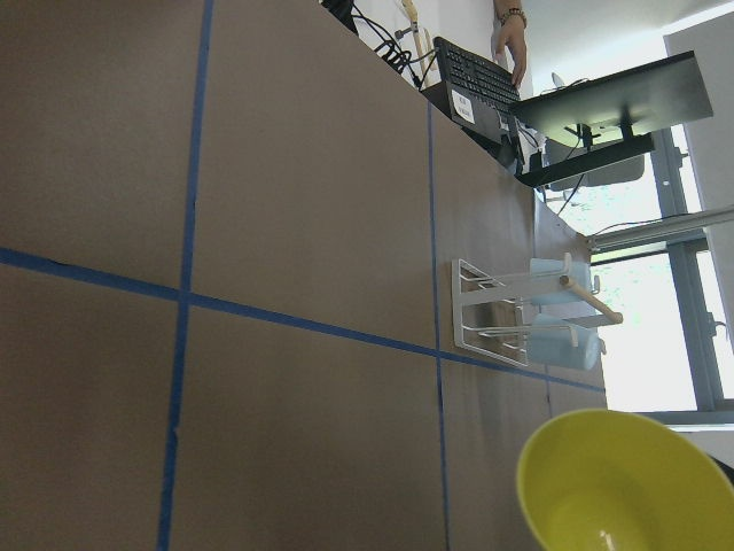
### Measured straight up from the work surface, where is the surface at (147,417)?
about 0.0in

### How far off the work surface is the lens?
about 14.8in

